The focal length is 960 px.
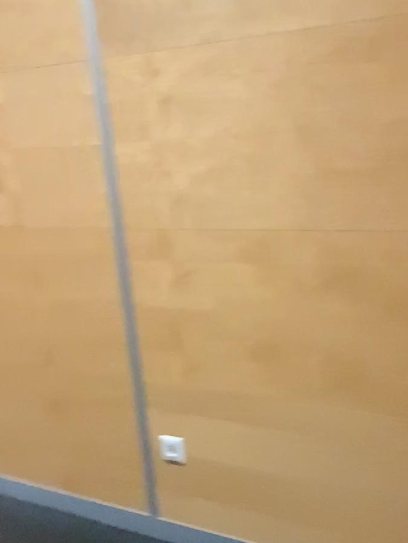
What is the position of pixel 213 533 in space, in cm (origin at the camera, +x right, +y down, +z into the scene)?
(3, 84, 302)

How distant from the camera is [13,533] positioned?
3.32 metres

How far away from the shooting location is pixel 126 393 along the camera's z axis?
3126mm

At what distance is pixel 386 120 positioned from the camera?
2354 mm

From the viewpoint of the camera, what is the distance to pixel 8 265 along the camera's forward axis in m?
3.37

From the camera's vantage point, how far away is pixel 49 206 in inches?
125

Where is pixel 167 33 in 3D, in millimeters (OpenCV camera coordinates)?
(-98, -645, 2718)

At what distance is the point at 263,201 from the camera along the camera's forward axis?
264 centimetres

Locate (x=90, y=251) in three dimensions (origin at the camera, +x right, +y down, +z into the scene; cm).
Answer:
(-36, -6, 309)

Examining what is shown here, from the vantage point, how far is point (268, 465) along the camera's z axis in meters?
2.82

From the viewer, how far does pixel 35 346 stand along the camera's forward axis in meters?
3.37

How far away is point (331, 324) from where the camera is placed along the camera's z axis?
8.45ft

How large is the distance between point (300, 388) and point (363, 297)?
1.15 ft

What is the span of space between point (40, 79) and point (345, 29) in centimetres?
109

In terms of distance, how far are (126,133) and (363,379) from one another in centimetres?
101
